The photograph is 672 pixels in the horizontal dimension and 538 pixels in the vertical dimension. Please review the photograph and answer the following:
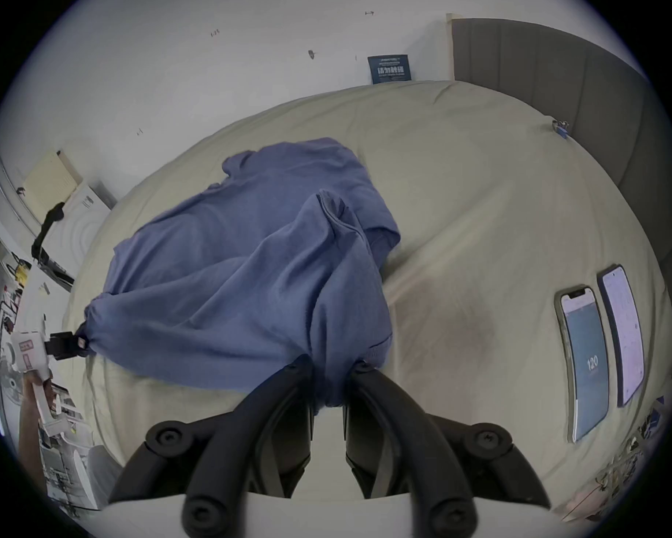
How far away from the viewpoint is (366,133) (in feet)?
0.988

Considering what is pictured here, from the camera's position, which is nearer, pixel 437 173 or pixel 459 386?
pixel 459 386

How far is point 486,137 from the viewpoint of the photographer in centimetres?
23.2

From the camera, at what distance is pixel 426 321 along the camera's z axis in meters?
0.145

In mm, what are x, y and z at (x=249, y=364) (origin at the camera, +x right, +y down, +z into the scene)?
(-74, 82, 156)

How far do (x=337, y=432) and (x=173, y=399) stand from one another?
0.179m

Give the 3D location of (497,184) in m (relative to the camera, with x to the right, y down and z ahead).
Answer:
(0.194, -0.101, 0.187)

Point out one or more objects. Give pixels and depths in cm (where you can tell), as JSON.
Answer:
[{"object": "shirt", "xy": [247, 274], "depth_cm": 17.3}, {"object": "grey headboard", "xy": [570, 101]}]

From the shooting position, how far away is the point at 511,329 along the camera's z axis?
124 mm

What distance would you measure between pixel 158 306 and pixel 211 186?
0.749ft

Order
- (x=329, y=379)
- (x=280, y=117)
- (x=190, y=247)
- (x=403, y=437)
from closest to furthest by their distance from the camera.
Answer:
1. (x=403, y=437)
2. (x=329, y=379)
3. (x=190, y=247)
4. (x=280, y=117)

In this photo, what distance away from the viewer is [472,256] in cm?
16.0

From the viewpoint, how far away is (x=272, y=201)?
0.822 ft

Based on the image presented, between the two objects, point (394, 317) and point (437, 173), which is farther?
point (437, 173)

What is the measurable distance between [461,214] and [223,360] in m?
0.269

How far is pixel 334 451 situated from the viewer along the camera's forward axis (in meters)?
0.111

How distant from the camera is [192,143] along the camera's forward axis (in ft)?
2.566

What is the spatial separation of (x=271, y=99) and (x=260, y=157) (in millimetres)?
707
